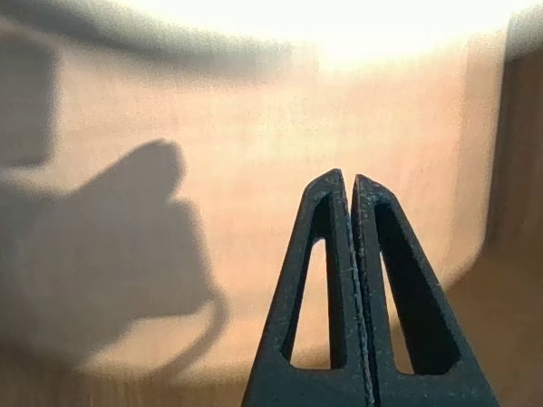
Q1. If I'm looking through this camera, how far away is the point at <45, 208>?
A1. The point at <45, 208> is at a depth of 0.246 meters.

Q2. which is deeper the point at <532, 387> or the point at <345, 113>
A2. When the point at <532, 387> and the point at <345, 113> are compared by camera distance, the farther is the point at <345, 113>.

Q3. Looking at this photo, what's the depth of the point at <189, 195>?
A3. The point at <189, 195> lies at roughly 0.262 meters from the camera.

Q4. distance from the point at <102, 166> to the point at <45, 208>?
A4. Straight-line distance, the point at <102, 166> to the point at <45, 208>: 0.028 meters.

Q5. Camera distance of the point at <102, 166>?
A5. The point at <102, 166> lies at roughly 0.248 meters from the camera.

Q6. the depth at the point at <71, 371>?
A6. Along the camera's viewing axis, the point at <71, 371> is 0.248 meters out.

